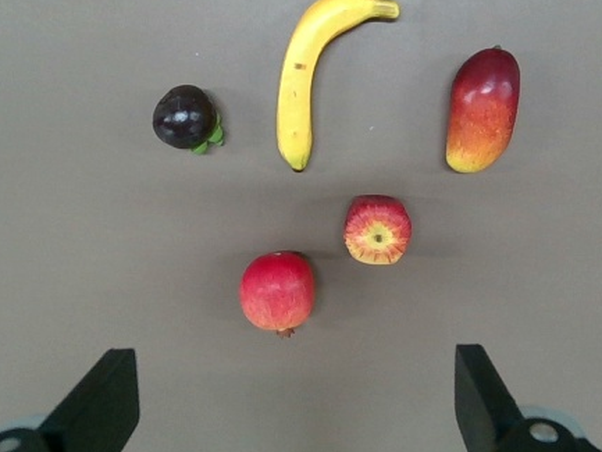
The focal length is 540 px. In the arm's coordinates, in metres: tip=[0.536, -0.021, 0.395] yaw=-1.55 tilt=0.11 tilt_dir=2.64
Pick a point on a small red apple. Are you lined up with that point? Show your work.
Small red apple: at (377, 221)
Going straight down, the gripper lands at: (345, 143)
Error right in the picture ≈ 0.031 m
Error up in the picture ≈ -0.066 m
Picture right, in the arm's axes = (cos(yaw), sin(yaw)) = (cos(-1.55), sin(-1.55)) = (0.021, -1.000)
Picture up, in the arm's axes = (-sin(yaw), cos(yaw)) = (1.000, 0.021)
Move = error right × picture right + error up × picture up = 0.031 × (0.021, -1.000) + (-0.066) × (1.000, 0.021) = (-0.065, -0.032) m
Goal = tip + move = (0.536, -0.021) + (-0.065, -0.032) = (0.471, -0.053) m
Length of the move = √((-0.065)² + (-0.032)²) = 0.072 m
Lined up (within 0.02 m)? 0.072 ≥ 0.02, so no
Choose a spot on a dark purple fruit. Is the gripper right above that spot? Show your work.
Dark purple fruit: at (185, 117)
Going straight down, the gripper lands at: (345, 143)
Error right in the picture ≈ -0.147 m
Error up in the picture ≈ 0.036 m
Picture right, in the arm's axes = (cos(yaw), sin(yaw)) = (cos(-1.55), sin(-1.55)) = (0.021, -1.000)
Picture up, in the arm's axes = (-sin(yaw), cos(yaw)) = (1.000, 0.021)
Move = error right × picture right + error up × picture up = -0.147 × (0.021, -1.000) + 0.036 × (1.000, 0.021) = (0.033, 0.148) m
Goal = tip + move = (0.536, -0.021) + (0.033, 0.148) = (0.569, 0.127) m
Length of the move = √(0.033² + 0.148²) = 0.152 m
Lined up (within 0.02 m)? 0.152 ≥ 0.02, so no
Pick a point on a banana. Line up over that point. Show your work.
Banana: at (339, 10)
Going straight down, the gripper lands at: (345, 143)
Error right in the picture ≈ -0.002 m
Error up in the picture ≈ 0.132 m
Picture right, in the arm's axes = (cos(yaw), sin(yaw)) = (cos(-1.55), sin(-1.55)) = (0.021, -1.000)
Picture up, in the arm's axes = (-sin(yaw), cos(yaw)) = (1.000, 0.021)
Move = error right × picture right + error up × picture up = -0.002 × (0.021, -1.000) + 0.132 × (1.000, 0.021) = (0.132, 0.005) m
Goal = tip + move = (0.536, -0.021) + (0.132, 0.005) = (0.668, -0.016) m
Length of the move = √(0.132² + 0.005²) = 0.132 m
Lined up before the move (within 0.02 m)? 0.132 ≥ 0.02, so no
